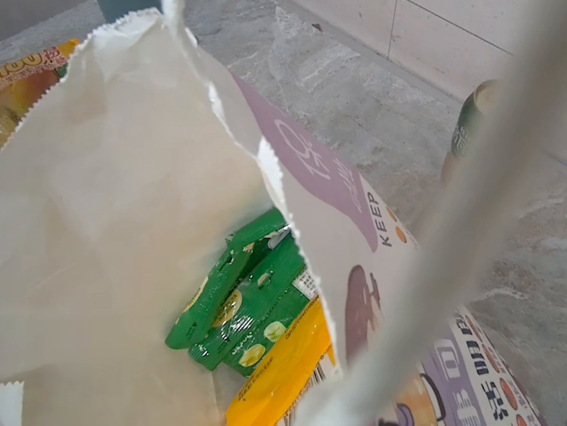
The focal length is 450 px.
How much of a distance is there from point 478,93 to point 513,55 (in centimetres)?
13.3

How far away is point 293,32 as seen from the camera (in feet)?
2.01

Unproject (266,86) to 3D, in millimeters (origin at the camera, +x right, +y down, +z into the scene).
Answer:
(-17, -143, 555)

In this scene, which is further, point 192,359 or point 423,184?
point 423,184

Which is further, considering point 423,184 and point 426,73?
point 426,73

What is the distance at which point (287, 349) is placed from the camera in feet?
0.98

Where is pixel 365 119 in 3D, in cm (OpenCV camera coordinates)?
(9.8, -10.1, 51.5)

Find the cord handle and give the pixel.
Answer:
[477, 180]

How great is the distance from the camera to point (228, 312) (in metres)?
0.32

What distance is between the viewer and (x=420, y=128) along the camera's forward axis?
502mm

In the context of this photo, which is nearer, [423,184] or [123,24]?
[123,24]

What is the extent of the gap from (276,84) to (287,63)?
0.04 m

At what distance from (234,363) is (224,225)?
0.11 metres

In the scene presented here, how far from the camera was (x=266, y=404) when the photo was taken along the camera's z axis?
0.949 feet

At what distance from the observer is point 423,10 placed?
50.8 centimetres

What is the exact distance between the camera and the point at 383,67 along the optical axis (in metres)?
0.56

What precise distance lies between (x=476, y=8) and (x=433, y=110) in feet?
0.38

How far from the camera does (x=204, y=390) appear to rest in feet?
1.14
